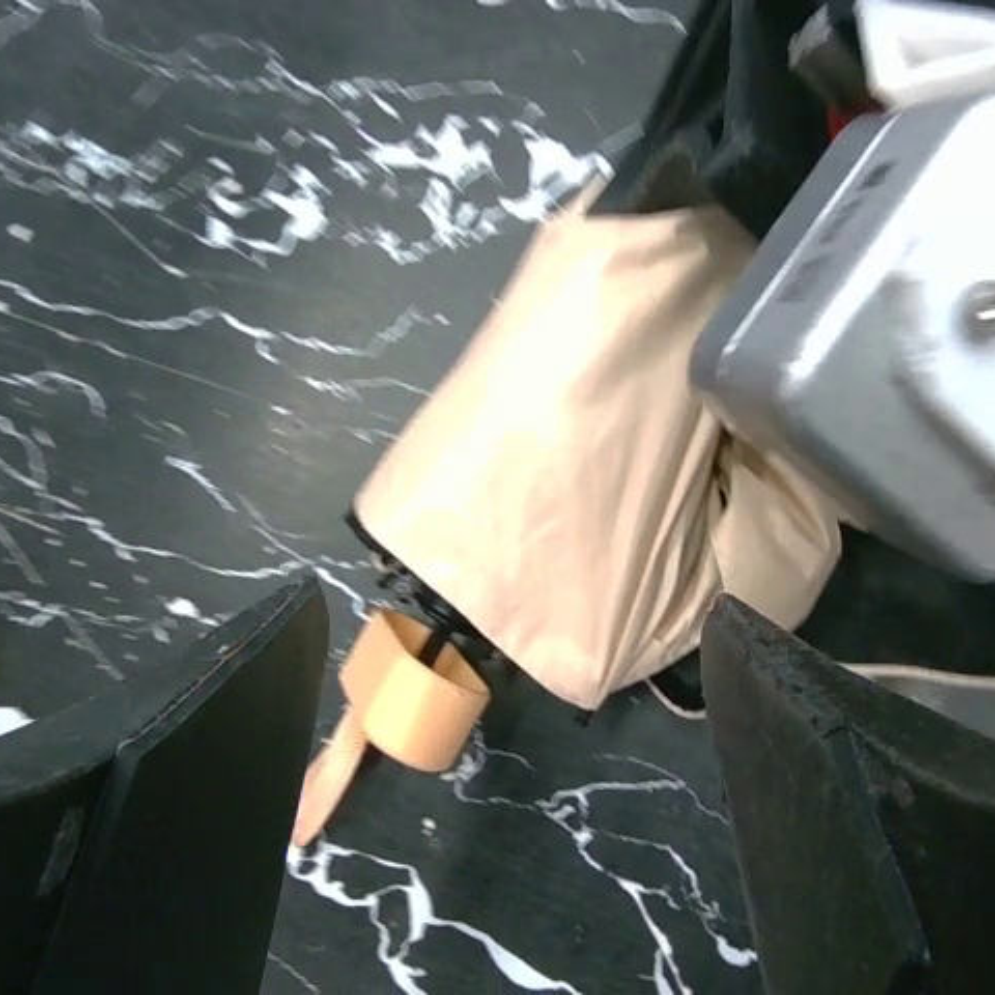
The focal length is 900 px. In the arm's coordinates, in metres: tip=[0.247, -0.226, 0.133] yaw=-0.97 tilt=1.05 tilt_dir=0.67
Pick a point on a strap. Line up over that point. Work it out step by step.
Strap: at (417, 703)
Spot straight below the gripper: (539, 625)
Gap right in the picture ≈ -0.032 m
Gap up in the picture ≈ -0.018 m
Picture right, in the arm's axes = (cos(yaw), sin(yaw)) = (cos(-0.97), sin(-0.97)) = (0.565, -0.825)
Picture up, in the arm's axes = (-sin(yaw), cos(yaw)) = (0.825, 0.565)
Move = gap right * picture right + gap up * picture up = -0.032 * (0.565, -0.825) + (-0.018) * (0.825, 0.565) = (-0.033, 0.016) m
Goal = tip + move = (0.247, -0.226) + (-0.033, 0.016) = (0.214, -0.210) m
Length of the move = sqrt((-0.033)^2 + 0.016^2) = 0.037 m
Lined up to begin with (within 0.02 m)? 0.037 >= 0.02, so no
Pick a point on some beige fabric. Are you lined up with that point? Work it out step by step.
Beige fabric: at (539, 498)
Spot straight below the gripper: (539, 625)
Gap right in the picture ≈ 0.001 m
Gap up in the picture ≈ 0.028 m
Picture right, in the arm's axes = (cos(yaw), sin(yaw)) = (cos(-0.97), sin(-0.97)) = (0.565, -0.825)
Picture up, in the arm's axes = (-sin(yaw), cos(yaw)) = (0.825, 0.565)
Move = gap right * picture right + gap up * picture up = 0.001 * (0.565, -0.825) + 0.028 * (0.825, 0.565) = (0.024, 0.015) m
Goal = tip + move = (0.247, -0.226) + (0.024, 0.015) = (0.271, -0.211) m
Length of the move = sqrt(0.024^2 + 0.015^2) = 0.028 m
Lined up (within 0.02 m)? 0.028 >= 0.02, so no
